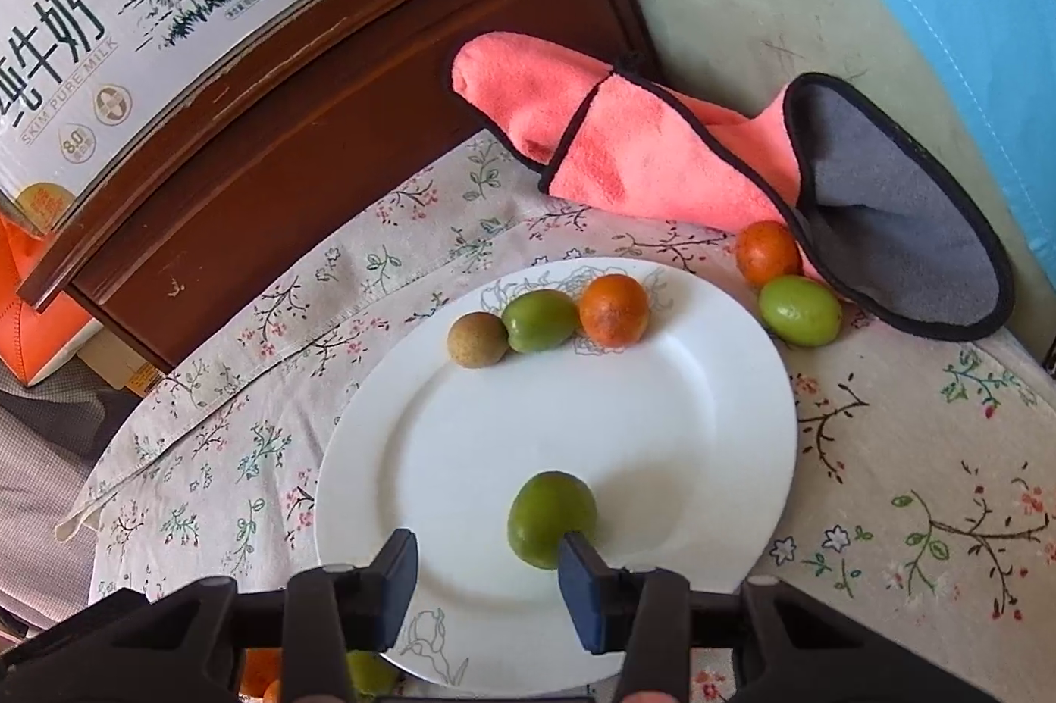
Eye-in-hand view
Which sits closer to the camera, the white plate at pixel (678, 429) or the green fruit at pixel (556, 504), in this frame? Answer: the green fruit
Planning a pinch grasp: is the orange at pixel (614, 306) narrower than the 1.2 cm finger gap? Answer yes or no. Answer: no
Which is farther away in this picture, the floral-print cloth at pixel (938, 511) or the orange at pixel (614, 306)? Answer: the orange
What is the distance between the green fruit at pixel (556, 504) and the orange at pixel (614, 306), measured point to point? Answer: roughly 9.0 cm
